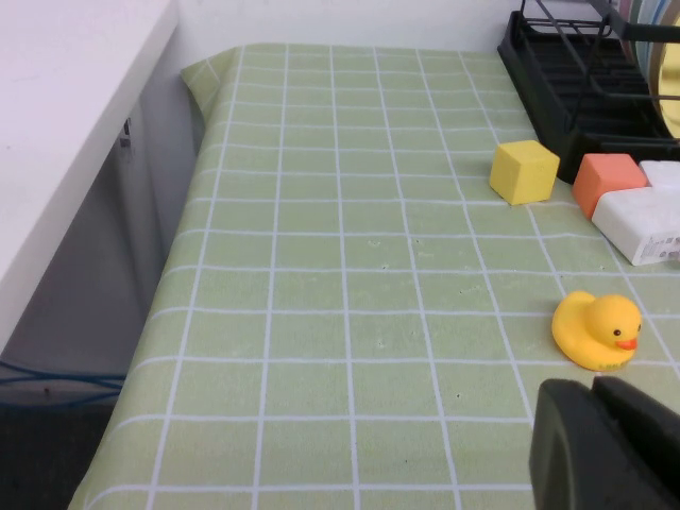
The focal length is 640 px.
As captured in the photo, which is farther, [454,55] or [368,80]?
[454,55]

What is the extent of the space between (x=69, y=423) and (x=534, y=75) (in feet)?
2.794

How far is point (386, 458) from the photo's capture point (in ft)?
1.039

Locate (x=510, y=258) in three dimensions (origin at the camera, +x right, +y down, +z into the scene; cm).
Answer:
(11.9, -0.7, 44.2)

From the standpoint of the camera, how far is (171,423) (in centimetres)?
32.2

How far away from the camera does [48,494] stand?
969mm

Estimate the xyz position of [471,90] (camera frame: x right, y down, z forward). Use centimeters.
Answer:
(13.4, -17.7, 64.4)

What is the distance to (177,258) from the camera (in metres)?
0.420

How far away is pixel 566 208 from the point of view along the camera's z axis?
493mm

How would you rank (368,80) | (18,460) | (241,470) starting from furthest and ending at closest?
(18,460) > (368,80) > (241,470)

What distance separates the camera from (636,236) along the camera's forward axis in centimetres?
43.5

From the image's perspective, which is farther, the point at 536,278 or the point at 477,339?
the point at 536,278

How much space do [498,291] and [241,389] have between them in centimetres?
17.9

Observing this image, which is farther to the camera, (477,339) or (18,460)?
(18,460)

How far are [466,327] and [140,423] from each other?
192mm

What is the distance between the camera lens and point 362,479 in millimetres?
307

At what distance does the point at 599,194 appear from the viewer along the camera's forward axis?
46.9cm

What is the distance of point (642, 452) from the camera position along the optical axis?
89mm

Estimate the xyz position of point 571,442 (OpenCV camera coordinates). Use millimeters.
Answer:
(32, 24, 89)

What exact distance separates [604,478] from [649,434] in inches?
0.65

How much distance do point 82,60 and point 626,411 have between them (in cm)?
59.4

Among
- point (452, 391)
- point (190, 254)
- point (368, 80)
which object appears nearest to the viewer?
point (452, 391)
